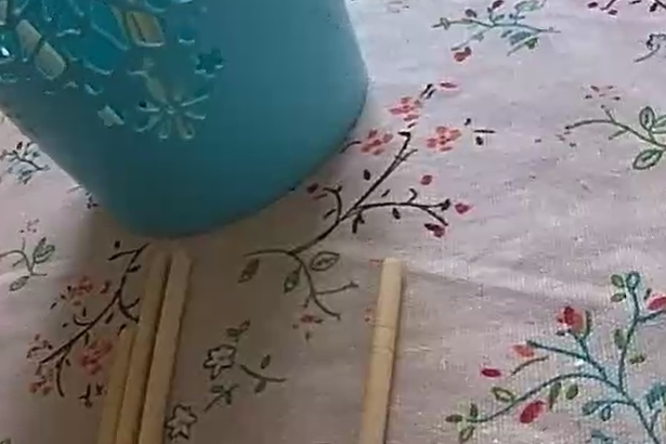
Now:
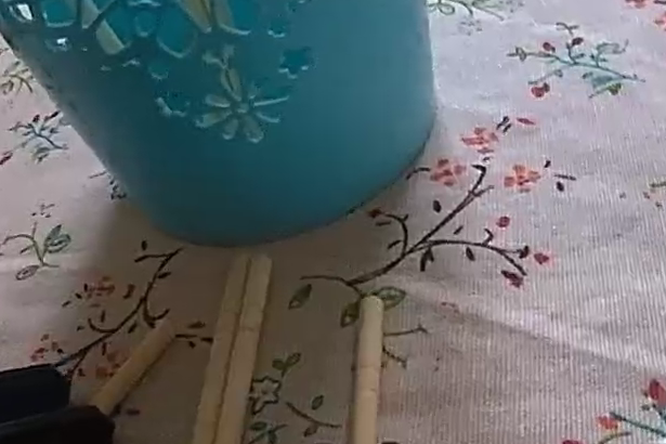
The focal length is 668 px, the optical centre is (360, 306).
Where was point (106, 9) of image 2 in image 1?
[39, 43]
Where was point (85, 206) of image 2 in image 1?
[65, 217]
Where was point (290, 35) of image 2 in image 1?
[200, 40]
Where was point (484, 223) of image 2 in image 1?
[409, 184]
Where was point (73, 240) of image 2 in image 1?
[56, 250]
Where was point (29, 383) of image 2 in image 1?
moved
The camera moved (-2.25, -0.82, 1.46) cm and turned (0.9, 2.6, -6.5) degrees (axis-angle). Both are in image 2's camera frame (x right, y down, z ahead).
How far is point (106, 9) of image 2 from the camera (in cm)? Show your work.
Match in image 1: (39, 43)
Lens distortion: too large to triangulate
Estimated depth ≈ 11.4 cm
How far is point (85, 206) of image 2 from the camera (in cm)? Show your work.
Match in image 1: (65, 217)
Lens distortion: too large to triangulate
Estimated depth ≈ 20.5 cm
